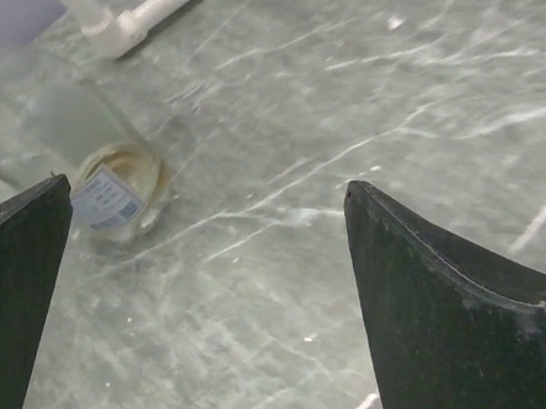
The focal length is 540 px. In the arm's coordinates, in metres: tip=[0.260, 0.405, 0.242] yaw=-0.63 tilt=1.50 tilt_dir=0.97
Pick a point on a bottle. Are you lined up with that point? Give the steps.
Bottle: pixel (41, 122)
Where the gripper would land if lowered straight down: (353, 363)
Error right in the picture ≈ -0.144 m
Error up in the picture ≈ 0.116 m
Picture right, in the arm's axes = (cos(yaw), sin(yaw)) = (cos(-0.63), sin(-0.63)) = (0.808, -0.589)
Picture up, in the arm's axes = (-sin(yaw), cos(yaw)) = (0.589, 0.808)
Move = error right * picture right + error up * picture up = -0.144 * (0.808, -0.589) + 0.116 * (0.589, 0.808) = (-0.048, 0.179) m
Target = tip + move = (0.260, 0.405) + (-0.048, 0.179) = (0.212, 0.584) m
Length of the move = sqrt((-0.048)^2 + 0.179^2) = 0.185 m
Lined up (within 0.02 m)? 0.185 >= 0.02, so no
